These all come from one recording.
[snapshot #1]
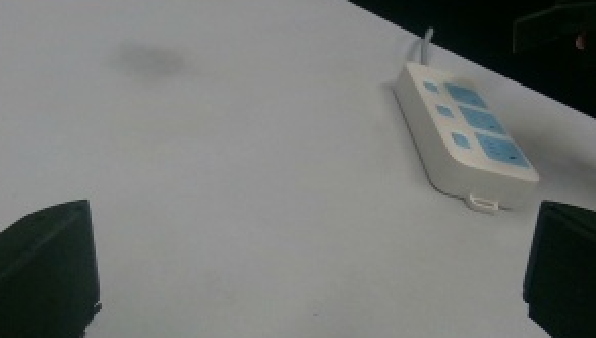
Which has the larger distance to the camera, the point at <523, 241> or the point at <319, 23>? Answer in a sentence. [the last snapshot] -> The point at <319, 23> is deeper.
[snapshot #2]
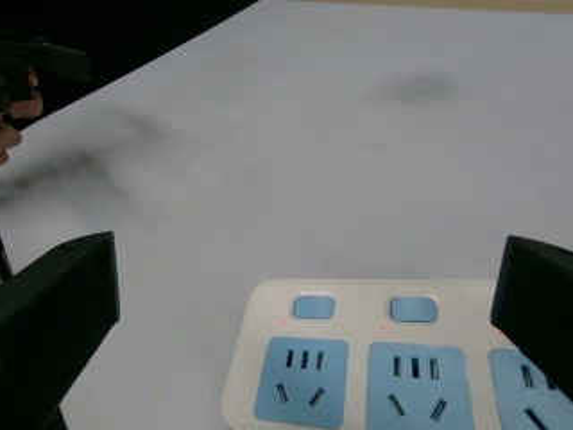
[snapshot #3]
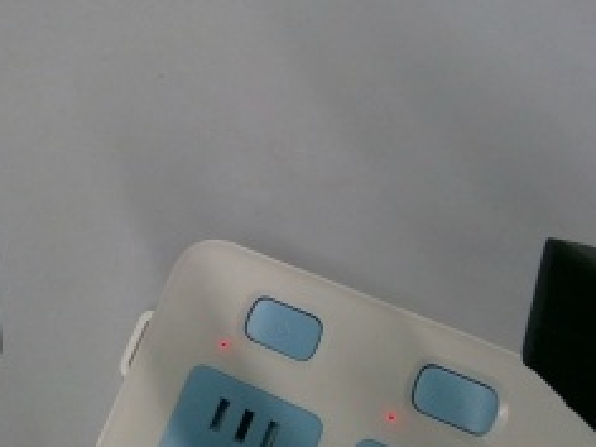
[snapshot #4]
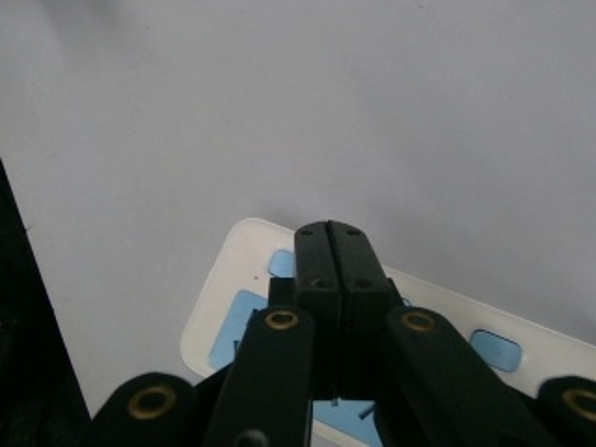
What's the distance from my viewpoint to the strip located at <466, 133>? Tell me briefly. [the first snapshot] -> 13.4 inches, roughly.
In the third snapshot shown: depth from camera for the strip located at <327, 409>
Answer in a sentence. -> The strip located at <327, 409> sits about 5.2 inches away.
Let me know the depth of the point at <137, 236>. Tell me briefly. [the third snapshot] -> 6.8 inches.
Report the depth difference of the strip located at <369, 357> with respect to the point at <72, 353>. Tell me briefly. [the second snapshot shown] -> Around 3.3 inches deeper.
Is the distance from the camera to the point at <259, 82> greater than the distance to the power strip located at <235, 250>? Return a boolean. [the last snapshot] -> true
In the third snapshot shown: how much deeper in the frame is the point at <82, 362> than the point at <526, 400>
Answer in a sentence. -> It's 1.1 inches deeper.
